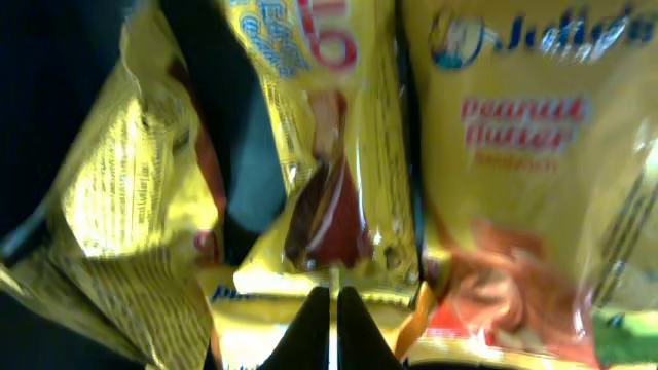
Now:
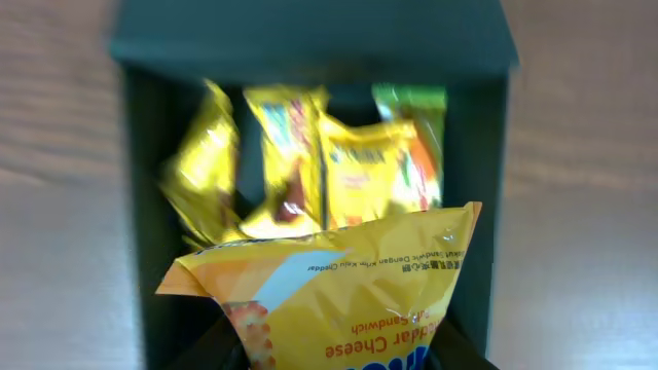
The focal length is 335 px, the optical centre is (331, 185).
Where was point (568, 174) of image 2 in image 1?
out of view
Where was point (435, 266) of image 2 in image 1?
moved
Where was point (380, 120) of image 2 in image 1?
out of view
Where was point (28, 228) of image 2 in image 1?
out of view
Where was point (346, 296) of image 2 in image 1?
moved
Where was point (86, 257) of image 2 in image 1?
out of view
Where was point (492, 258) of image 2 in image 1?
out of view
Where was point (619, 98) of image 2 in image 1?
out of view
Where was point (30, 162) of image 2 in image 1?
out of view
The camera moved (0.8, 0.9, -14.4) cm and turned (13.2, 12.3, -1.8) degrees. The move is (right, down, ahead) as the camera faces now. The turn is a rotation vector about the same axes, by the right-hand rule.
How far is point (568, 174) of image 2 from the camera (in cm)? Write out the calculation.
Match in image 1: out of view, so can't triangulate
Depth ≈ 27.7 cm
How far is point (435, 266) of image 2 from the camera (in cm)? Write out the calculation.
Match in image 1: it moved, so can't triangulate
Depth ≈ 6.8 cm
